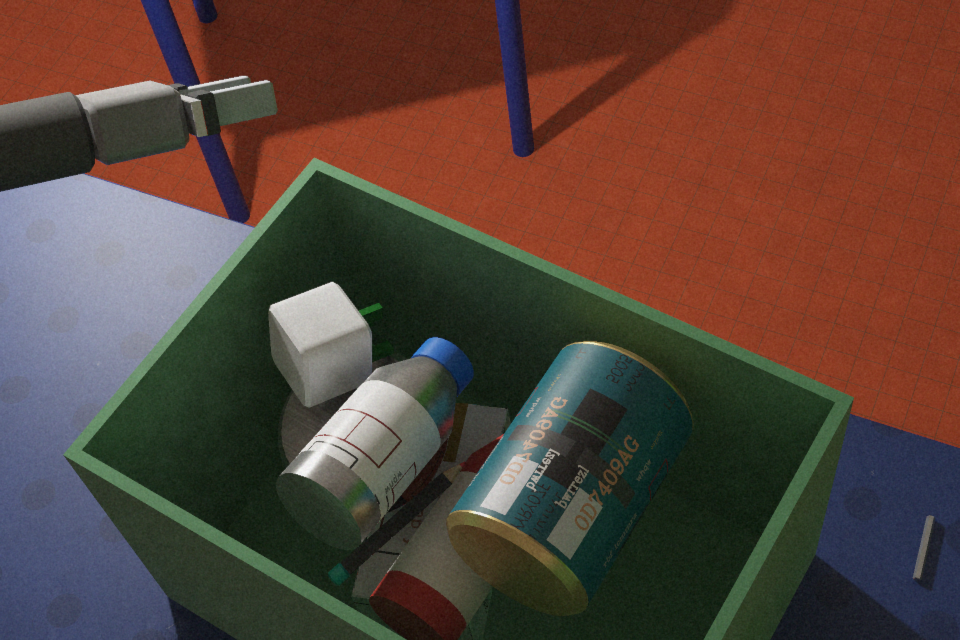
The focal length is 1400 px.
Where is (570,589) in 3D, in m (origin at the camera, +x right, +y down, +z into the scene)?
(0.039, 0.117, 0.605)

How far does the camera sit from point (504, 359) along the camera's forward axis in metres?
0.776

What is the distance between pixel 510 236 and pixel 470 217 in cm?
6.1

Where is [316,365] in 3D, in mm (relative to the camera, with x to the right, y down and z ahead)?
(-79, 22, 680)

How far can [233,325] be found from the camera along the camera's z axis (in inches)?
28.23

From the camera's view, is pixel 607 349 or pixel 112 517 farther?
pixel 112 517

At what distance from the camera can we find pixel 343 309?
69.4 cm

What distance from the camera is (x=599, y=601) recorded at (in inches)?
29.79

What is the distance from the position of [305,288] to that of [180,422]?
105 millimetres

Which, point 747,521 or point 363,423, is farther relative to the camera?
point 747,521

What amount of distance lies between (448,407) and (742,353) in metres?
0.140

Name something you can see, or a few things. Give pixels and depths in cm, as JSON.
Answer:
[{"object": "can", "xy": [571, 477], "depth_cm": 61.1}, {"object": "bottle", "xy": [375, 445], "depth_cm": 63.6}]

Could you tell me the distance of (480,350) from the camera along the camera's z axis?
0.784 m

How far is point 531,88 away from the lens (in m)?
1.889

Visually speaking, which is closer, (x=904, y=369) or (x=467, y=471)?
(x=467, y=471)

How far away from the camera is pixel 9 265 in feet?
3.050

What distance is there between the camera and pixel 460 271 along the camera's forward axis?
724mm

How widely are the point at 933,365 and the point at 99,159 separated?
1120mm
